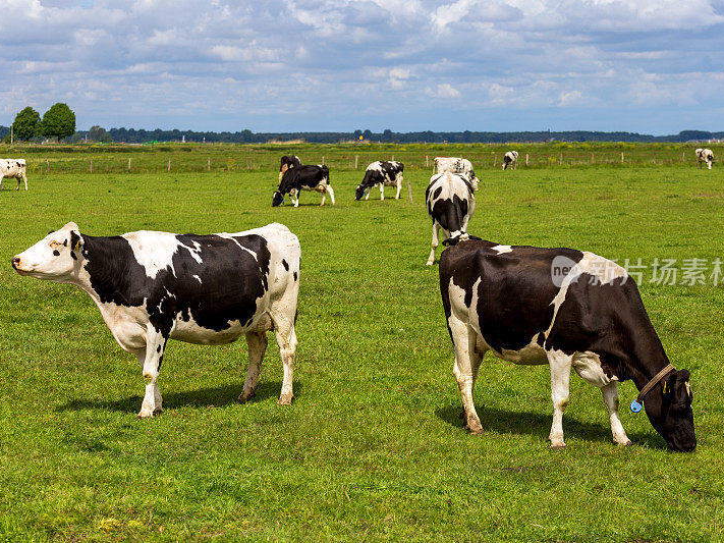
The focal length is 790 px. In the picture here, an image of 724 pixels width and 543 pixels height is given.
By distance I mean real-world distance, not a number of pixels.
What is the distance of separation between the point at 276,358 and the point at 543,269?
562 cm

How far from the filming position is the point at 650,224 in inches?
1170

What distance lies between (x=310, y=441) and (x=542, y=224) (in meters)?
22.4

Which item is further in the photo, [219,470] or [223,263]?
[223,263]

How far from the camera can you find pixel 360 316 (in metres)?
15.9

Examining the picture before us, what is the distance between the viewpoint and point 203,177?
5505cm

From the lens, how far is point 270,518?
23.2 feet

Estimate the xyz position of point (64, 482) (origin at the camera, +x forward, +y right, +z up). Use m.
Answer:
(7.63, -2.85, -2.02)

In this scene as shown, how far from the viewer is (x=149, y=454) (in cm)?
860

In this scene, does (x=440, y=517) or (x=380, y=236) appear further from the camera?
(x=380, y=236)

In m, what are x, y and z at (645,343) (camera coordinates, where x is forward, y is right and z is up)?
(8.63, 3.09, -0.79)

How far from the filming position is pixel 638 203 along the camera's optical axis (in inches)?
1501

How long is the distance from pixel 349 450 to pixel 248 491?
1.57m

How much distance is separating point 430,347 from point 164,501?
7146mm

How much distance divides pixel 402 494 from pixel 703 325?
961cm

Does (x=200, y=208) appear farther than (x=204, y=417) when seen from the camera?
Yes

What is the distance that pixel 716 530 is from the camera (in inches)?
270

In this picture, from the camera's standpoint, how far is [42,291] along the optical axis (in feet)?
57.2

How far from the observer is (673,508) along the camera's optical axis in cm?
728

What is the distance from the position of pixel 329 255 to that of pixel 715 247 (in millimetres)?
11755

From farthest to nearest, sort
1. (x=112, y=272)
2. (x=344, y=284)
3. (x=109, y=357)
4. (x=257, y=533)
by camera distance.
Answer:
(x=344, y=284) → (x=109, y=357) → (x=112, y=272) → (x=257, y=533)

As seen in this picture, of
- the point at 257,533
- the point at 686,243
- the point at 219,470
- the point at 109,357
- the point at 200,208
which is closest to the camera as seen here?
the point at 257,533

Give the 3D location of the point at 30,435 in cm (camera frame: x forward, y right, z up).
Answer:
(913, -380, -188)
